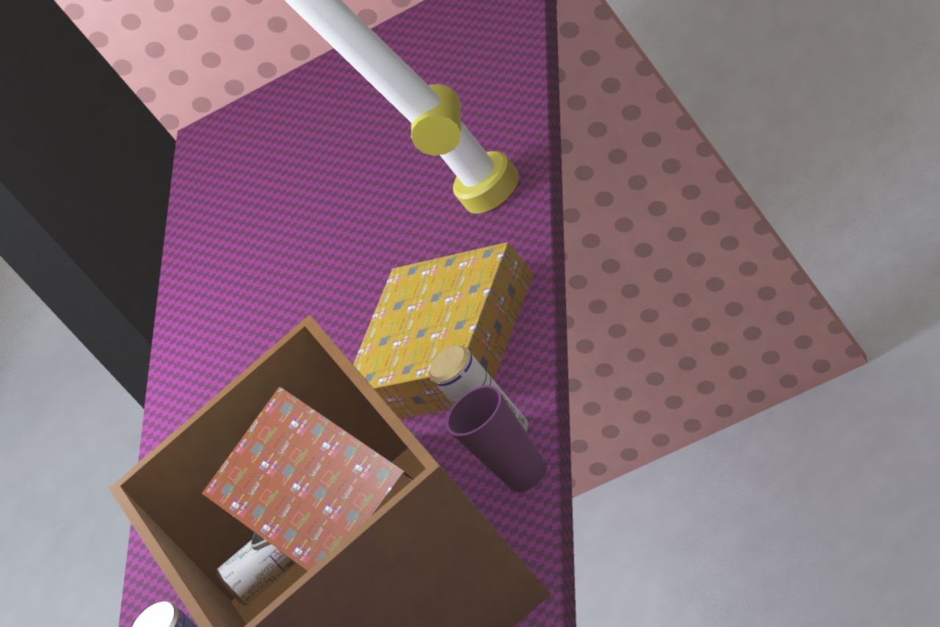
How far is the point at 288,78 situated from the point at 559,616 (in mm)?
1344

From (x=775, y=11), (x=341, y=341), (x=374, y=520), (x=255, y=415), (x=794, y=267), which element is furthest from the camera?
(x=775, y=11)

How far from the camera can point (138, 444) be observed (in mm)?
5925

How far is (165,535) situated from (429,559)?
1.405 feet

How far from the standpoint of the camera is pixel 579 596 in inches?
194.18

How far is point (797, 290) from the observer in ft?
15.85

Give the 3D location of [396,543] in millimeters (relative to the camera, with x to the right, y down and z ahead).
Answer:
(-76, 238, 3372)

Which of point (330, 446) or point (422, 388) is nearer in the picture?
point (330, 446)

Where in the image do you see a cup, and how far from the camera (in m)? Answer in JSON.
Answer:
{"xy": [496, 437], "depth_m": 3.563}

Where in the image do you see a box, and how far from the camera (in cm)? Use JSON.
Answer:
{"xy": [440, 321], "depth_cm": 383.5}

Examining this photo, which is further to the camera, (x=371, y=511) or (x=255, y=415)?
(x=255, y=415)

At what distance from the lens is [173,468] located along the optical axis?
3689 mm

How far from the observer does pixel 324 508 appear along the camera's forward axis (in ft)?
11.39

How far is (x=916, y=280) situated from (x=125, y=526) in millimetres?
1566

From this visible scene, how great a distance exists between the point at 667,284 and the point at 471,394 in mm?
1262

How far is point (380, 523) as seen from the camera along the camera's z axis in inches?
132.11

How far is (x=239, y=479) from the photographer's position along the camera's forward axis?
354.6 cm

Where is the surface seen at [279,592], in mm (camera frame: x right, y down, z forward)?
(-219, 321, 3746)

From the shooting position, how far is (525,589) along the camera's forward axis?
11.347 ft
